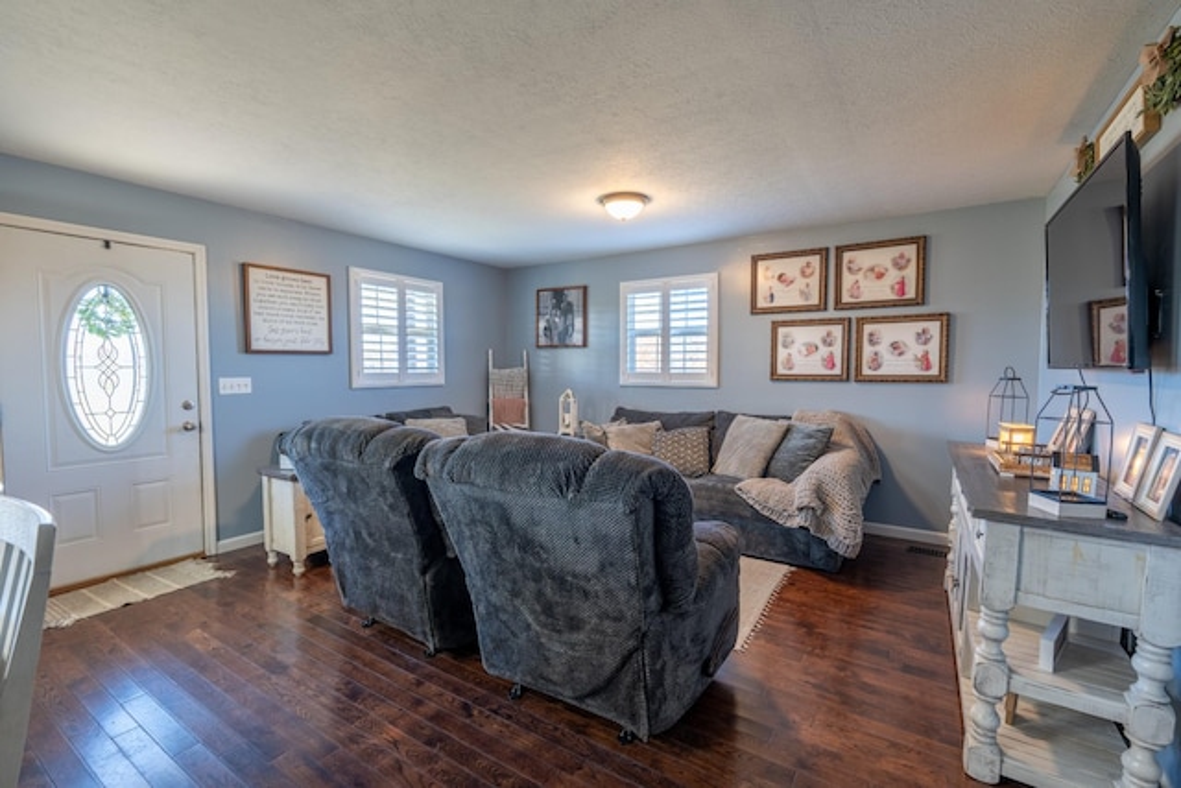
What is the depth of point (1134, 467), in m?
1.73
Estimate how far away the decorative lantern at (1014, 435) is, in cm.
238.1
